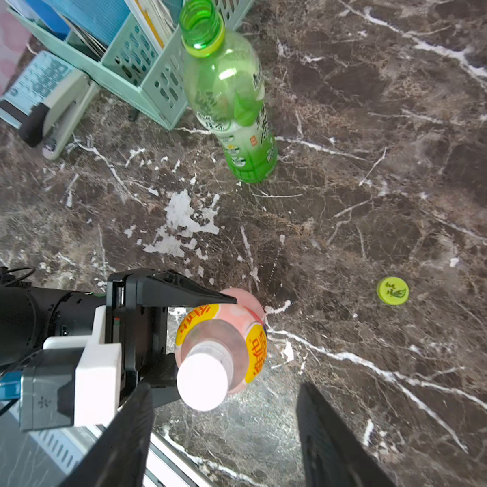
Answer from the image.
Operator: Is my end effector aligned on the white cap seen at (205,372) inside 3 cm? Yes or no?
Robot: No
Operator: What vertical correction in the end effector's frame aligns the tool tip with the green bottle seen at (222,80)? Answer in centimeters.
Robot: 10 cm up
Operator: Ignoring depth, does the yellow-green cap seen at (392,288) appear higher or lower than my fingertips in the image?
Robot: Higher
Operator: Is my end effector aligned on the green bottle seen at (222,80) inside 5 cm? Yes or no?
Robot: No
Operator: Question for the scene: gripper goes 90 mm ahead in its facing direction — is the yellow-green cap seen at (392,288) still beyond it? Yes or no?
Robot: Yes
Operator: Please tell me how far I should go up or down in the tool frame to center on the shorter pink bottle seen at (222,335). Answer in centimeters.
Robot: 5 cm down
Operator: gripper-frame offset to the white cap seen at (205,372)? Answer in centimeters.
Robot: 1 cm left, then 4 cm down, then 4 cm forward
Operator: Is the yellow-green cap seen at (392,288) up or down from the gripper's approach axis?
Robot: Down
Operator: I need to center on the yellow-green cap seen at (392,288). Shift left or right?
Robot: Right
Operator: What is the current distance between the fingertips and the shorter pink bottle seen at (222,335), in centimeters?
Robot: 9 cm
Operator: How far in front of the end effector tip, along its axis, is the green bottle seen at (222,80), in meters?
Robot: 0.18 m
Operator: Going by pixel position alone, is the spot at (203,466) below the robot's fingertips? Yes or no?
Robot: Yes
